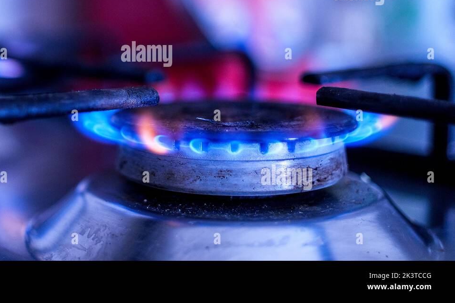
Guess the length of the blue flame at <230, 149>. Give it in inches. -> 3.5
